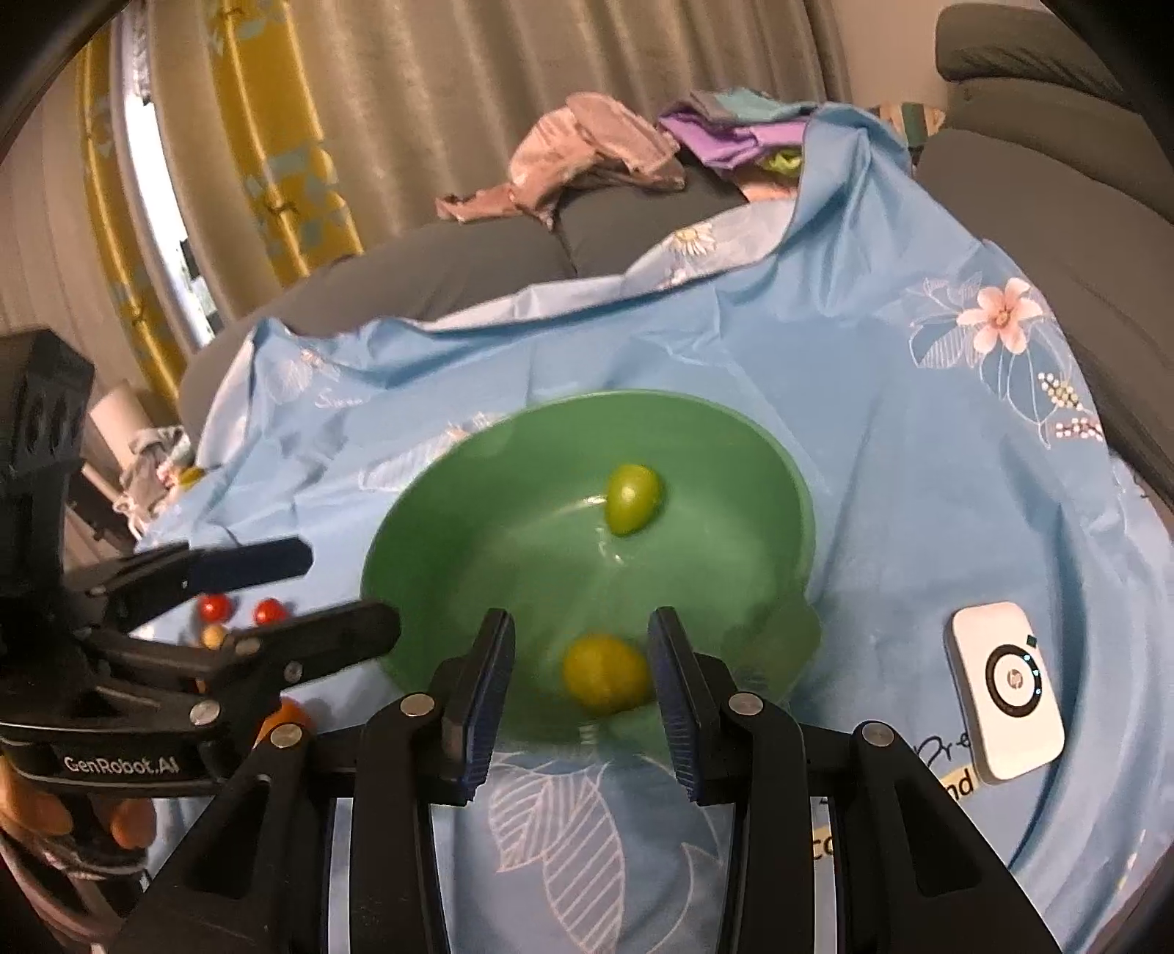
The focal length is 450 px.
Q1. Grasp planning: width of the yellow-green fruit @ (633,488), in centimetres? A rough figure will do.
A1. around 3 centimetres

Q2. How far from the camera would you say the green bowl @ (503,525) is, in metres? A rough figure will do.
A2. around 0.29 metres

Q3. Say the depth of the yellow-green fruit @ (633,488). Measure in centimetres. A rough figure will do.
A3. around 25 centimetres

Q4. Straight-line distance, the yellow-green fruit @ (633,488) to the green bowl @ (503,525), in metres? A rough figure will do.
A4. around 0.09 metres

